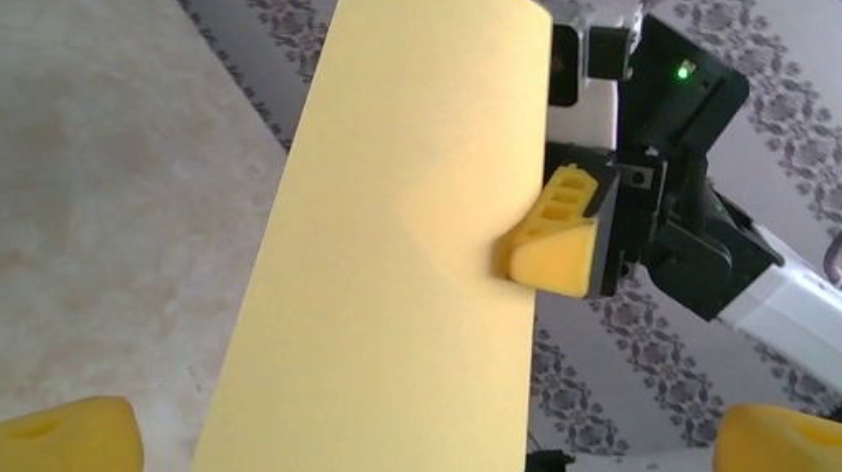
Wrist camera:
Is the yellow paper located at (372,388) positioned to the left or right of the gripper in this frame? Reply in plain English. To bring the tool in line with the yellow paper located at (372,388), nudge it left.
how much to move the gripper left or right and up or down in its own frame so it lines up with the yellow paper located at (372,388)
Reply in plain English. In the gripper frame, pointing the fingers straight at the yellow paper located at (372,388) calls for a shift of 18 millimeters left and 80 millimeters down.
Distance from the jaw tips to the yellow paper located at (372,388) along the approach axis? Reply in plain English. The gripper's remaining advance to be level with the yellow paper located at (372,388) is 97 millimeters.
